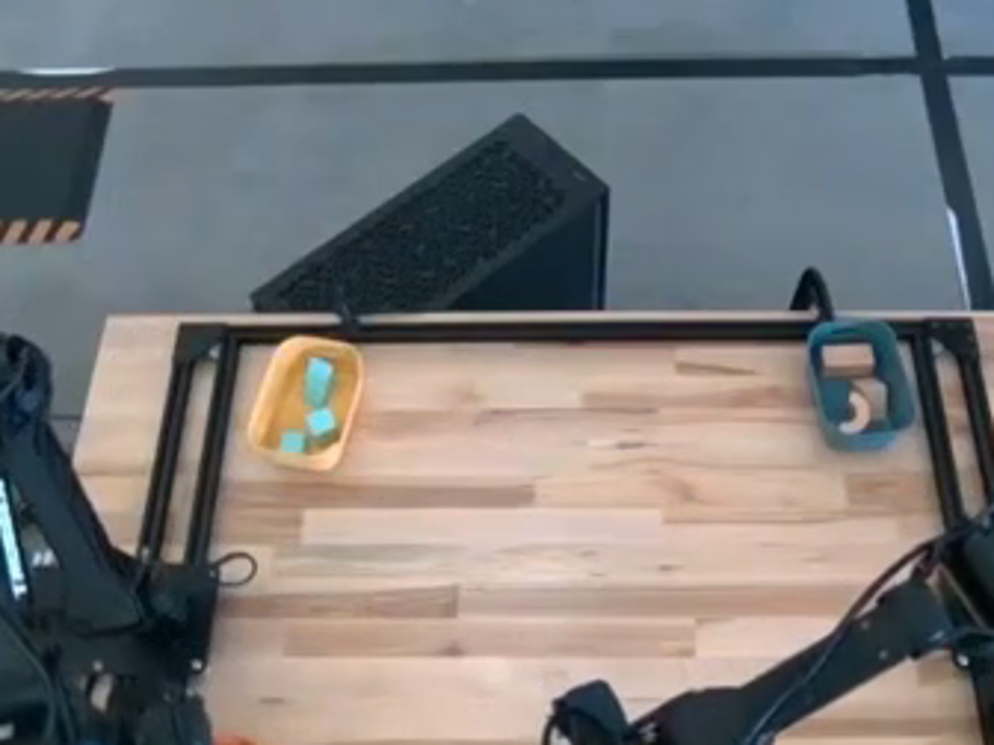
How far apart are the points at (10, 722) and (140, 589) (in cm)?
21.9
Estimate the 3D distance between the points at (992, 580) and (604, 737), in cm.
34.1
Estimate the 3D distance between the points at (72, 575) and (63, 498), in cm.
8.9
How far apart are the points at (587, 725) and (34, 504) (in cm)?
52.0
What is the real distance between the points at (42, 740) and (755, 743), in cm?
53.1
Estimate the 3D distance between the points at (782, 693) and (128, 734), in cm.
54.3
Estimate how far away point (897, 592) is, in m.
0.657
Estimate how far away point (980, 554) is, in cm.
68.3
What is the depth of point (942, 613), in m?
0.649
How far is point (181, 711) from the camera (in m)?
0.820
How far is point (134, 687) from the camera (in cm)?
88.1
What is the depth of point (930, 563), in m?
0.674
